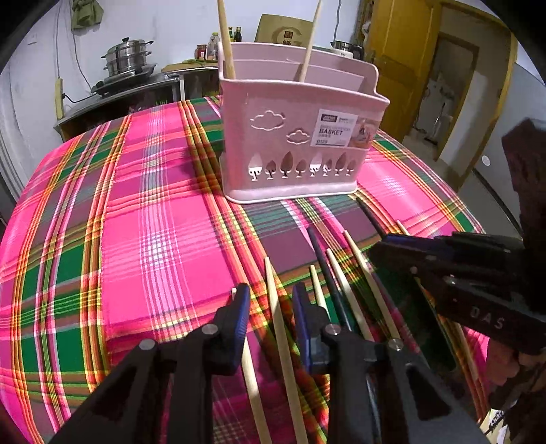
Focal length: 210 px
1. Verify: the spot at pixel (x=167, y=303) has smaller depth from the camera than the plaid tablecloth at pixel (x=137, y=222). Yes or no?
yes
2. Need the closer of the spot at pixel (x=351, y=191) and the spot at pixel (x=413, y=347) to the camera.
the spot at pixel (x=413, y=347)
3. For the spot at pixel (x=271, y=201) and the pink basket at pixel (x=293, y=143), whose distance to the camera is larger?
the spot at pixel (x=271, y=201)
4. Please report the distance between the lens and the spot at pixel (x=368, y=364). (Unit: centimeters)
6.4 cm
